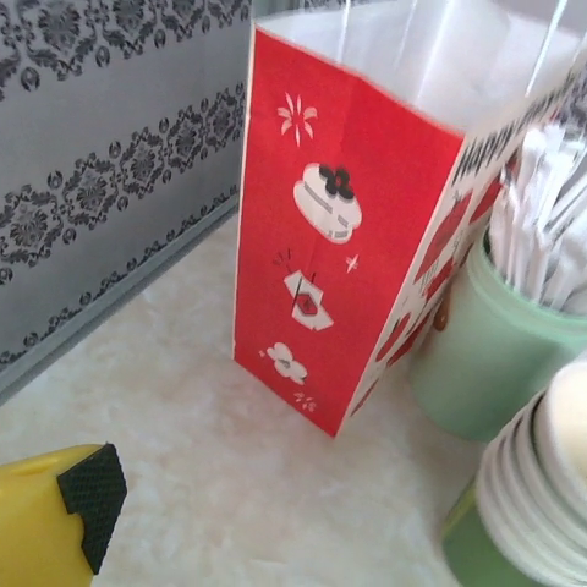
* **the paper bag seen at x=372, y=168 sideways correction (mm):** 6 right
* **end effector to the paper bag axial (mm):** 152
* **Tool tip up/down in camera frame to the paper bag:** up
